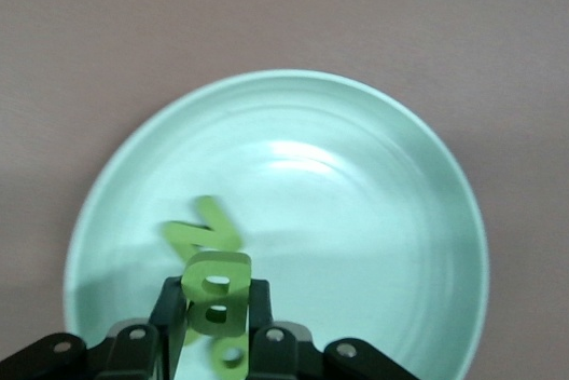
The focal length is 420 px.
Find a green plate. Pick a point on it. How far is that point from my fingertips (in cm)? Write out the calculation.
Where the fingertips would meet: pixel (216, 316), depth ~ 16.4 cm
Green plate: pixel (350, 204), depth ~ 21.5 cm
Ahead = object depth - fingertip depth = 21.5 - 16.4 = 5.1 cm
Right of the fingertips ~ 6.6 cm
Down from the fingertips ~ -3.8 cm
Total distance = sqrt(ahead**2 + right**2 + down**2) = sqrt(5.1**2 + 6.6**2 + (-3.8)**2) = 9.2 cm
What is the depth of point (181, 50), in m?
0.205
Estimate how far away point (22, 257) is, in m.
0.196
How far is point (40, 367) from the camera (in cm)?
10.1
